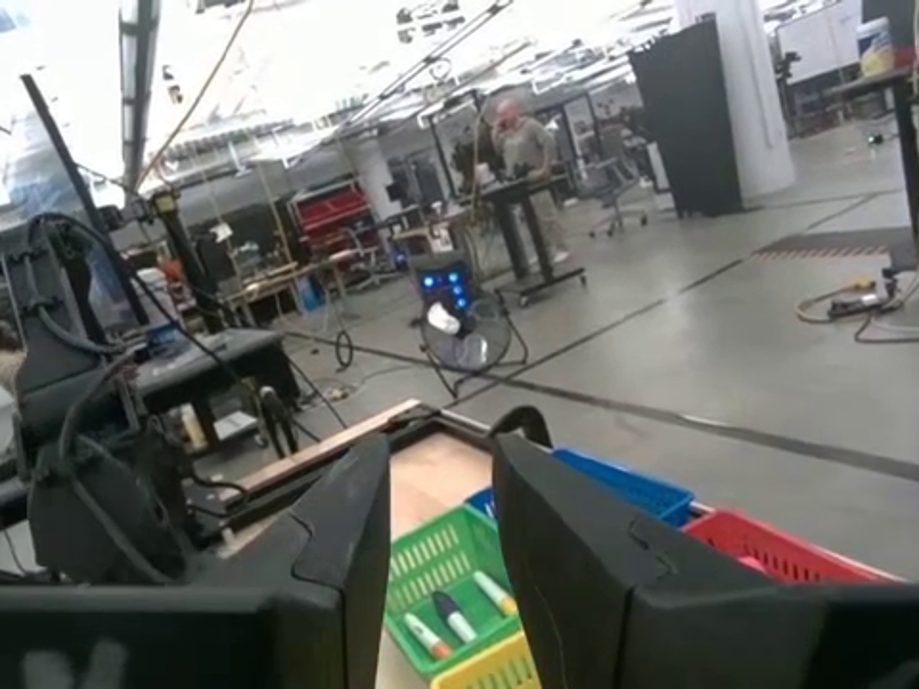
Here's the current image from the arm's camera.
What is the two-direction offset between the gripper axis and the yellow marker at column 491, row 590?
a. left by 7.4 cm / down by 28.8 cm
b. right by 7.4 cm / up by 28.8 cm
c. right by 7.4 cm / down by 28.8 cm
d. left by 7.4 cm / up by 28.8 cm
c
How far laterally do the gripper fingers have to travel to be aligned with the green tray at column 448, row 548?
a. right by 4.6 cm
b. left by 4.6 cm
a
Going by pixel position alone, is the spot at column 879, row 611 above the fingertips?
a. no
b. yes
a
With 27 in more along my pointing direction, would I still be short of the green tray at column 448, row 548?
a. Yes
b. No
b
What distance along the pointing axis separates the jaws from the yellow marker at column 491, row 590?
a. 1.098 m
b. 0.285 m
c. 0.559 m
b
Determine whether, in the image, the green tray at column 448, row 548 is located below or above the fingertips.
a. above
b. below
b
